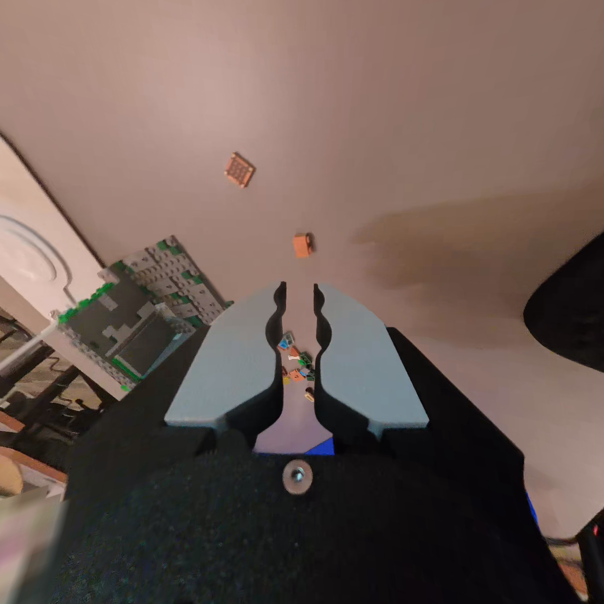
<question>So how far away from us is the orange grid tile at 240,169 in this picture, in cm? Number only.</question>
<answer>17</answer>
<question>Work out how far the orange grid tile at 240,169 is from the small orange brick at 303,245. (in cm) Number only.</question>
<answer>7</answer>
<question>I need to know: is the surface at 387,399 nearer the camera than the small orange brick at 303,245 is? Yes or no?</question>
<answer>Yes</answer>
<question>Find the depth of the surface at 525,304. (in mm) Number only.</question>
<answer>188</answer>
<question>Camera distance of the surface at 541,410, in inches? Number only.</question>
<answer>10</answer>
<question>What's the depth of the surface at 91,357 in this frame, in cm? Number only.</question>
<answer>23</answer>
